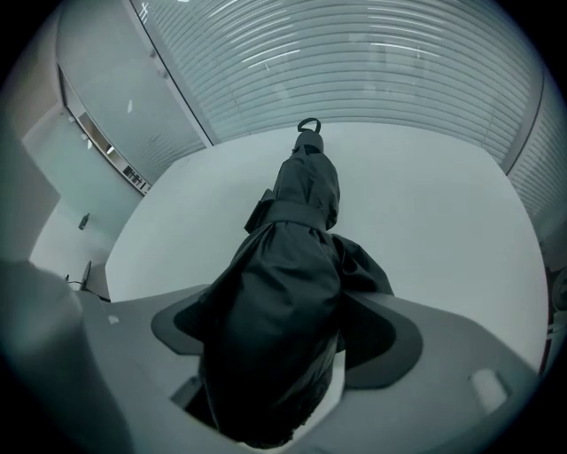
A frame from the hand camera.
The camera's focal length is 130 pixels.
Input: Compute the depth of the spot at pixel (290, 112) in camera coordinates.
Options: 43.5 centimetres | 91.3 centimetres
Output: 43.5 centimetres
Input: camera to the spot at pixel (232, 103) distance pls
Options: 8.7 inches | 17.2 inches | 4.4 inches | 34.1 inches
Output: 17.2 inches
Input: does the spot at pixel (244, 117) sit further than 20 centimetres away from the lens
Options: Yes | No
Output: Yes
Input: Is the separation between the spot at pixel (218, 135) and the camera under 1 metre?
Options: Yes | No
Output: Yes
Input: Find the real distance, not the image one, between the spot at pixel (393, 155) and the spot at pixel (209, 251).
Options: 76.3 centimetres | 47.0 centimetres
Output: 47.0 centimetres
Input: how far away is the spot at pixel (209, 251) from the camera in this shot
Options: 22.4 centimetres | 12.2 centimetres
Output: 22.4 centimetres
